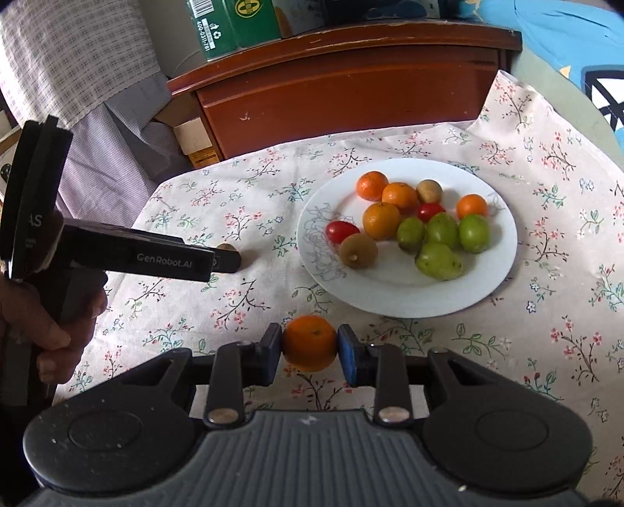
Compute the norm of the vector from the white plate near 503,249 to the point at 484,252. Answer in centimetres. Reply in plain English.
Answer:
Roughly 1.7cm in a straight line.
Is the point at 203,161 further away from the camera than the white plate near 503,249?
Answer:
yep
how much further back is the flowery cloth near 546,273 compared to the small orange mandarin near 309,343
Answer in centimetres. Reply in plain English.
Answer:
It's 5.5cm deeper.
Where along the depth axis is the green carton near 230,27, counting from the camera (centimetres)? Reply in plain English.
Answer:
The camera is 26.7cm from the green carton near 230,27.
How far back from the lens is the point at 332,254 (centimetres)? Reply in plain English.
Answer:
24.8cm or so.
